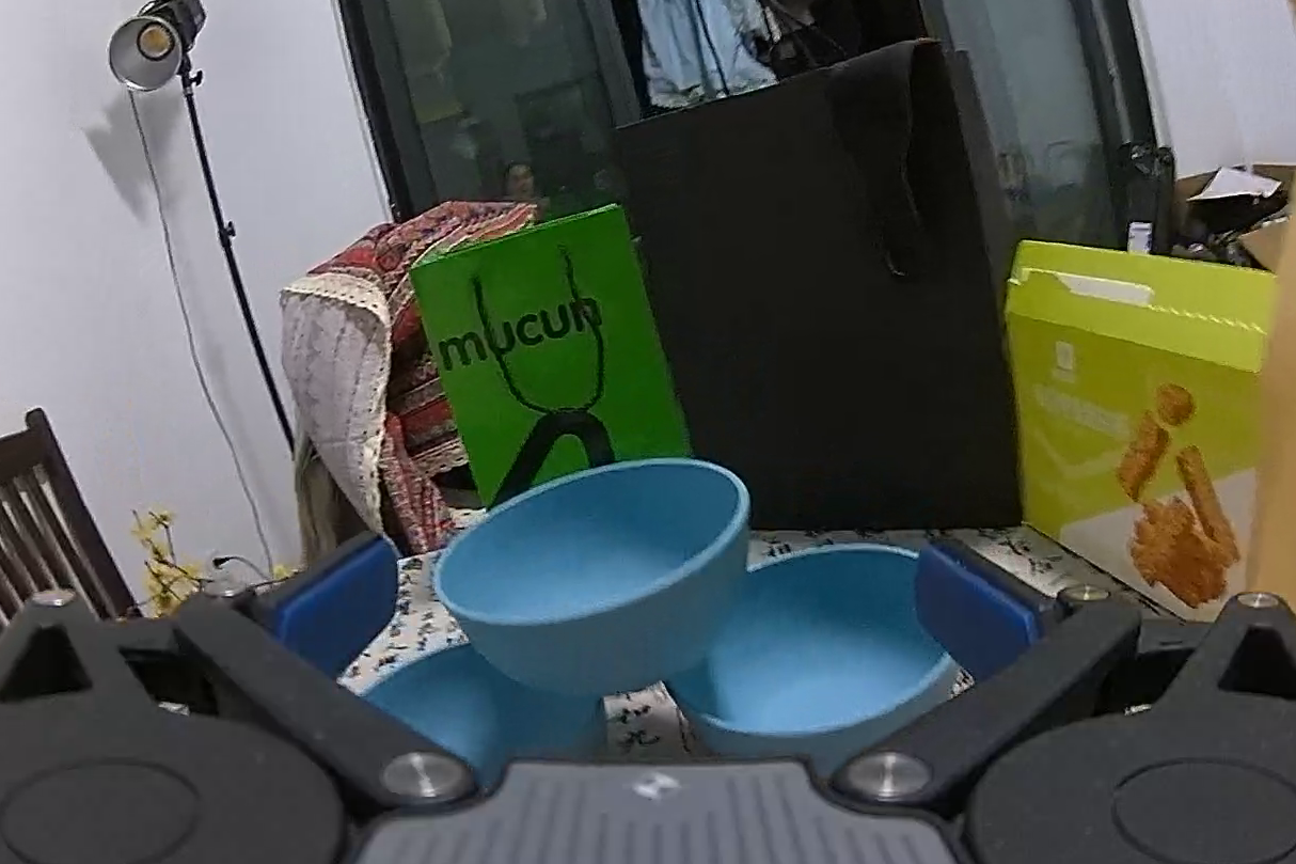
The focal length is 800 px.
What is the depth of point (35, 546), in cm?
99.6
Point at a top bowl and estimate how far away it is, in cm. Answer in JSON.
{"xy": [599, 572], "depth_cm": 42.5}
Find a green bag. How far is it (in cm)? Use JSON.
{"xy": [551, 364], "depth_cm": 61.1}
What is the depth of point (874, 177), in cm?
48.7
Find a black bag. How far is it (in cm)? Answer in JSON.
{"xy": [818, 289], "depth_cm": 54.2}
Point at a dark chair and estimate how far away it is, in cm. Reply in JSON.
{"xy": [6, 524], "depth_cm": 93.8}
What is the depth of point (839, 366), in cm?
55.1
